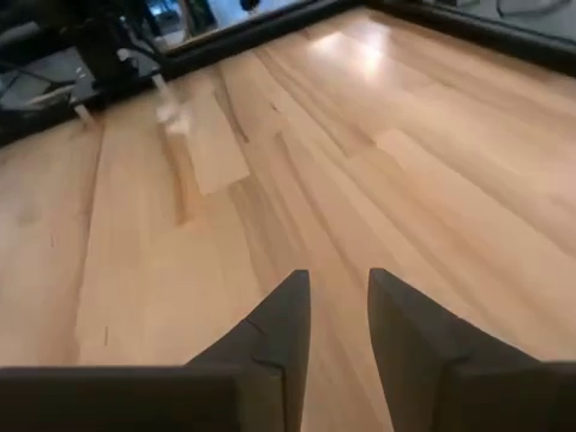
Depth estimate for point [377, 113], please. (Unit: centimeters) About 32.5 cm
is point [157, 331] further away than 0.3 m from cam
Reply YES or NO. NO
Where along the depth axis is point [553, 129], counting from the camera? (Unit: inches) About 9.7 in
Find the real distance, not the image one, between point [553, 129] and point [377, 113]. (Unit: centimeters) About 13.0 cm
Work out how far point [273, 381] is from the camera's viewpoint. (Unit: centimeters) About 4.8 cm
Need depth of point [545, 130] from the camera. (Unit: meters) About 0.249 m
